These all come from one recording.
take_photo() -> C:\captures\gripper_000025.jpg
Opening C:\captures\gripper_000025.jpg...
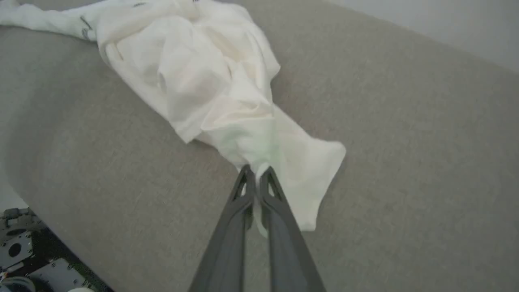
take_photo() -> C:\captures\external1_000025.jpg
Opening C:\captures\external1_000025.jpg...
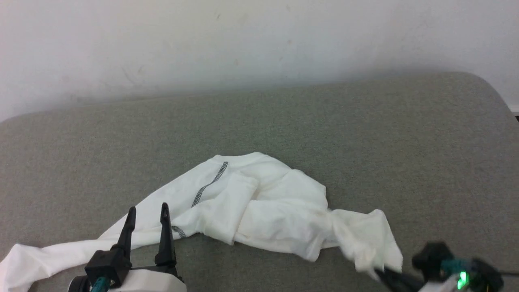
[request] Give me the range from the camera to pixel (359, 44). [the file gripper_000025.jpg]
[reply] 239 mm
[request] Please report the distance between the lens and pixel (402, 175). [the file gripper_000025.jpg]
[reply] 167 mm
